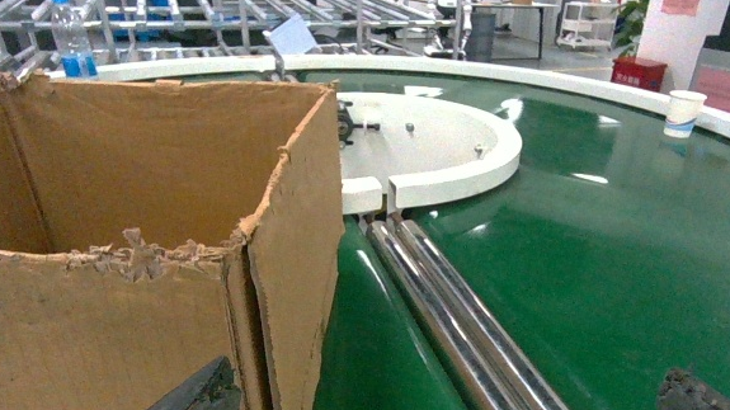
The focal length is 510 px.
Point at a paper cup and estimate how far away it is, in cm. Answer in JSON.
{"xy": [683, 112], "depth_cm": 106.6}
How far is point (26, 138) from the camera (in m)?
0.48
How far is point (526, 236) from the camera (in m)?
0.67
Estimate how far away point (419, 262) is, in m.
0.60
